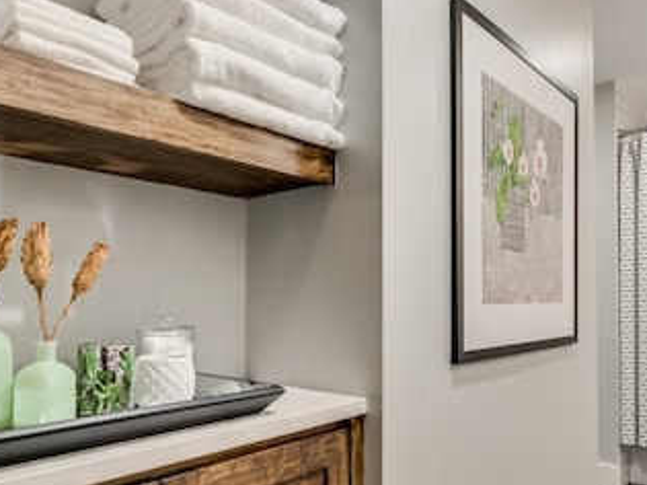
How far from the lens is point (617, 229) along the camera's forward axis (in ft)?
10.9

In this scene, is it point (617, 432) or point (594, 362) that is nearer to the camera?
point (594, 362)

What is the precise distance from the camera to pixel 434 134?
1.33m

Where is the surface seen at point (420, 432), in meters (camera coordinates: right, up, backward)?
(0.21, -0.42, -1.21)

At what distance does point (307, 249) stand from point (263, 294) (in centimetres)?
17

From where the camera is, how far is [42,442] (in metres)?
0.68

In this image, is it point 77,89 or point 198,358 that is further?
point 198,358

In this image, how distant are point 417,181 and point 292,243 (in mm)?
312

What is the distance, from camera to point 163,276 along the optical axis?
122cm

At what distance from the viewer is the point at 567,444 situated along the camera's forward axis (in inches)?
75.7

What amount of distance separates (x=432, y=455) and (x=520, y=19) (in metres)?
1.30

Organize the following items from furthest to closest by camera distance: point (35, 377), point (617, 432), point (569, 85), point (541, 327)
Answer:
point (617, 432) > point (569, 85) > point (541, 327) > point (35, 377)

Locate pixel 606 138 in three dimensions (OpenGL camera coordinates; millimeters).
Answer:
(1676, 597, -3385)

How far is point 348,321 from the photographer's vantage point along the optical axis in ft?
3.84

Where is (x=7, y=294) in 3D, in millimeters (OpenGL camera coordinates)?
(-552, -96, -994)

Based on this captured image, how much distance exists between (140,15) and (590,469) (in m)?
2.15

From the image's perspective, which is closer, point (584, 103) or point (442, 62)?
point (442, 62)

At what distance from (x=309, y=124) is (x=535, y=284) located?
0.93 metres

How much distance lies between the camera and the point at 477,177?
4.75 feet

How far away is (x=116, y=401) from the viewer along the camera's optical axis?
93 centimetres

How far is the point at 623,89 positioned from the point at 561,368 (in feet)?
7.32

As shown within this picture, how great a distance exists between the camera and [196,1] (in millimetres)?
1012

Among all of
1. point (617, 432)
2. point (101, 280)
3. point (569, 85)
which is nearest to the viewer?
point (101, 280)
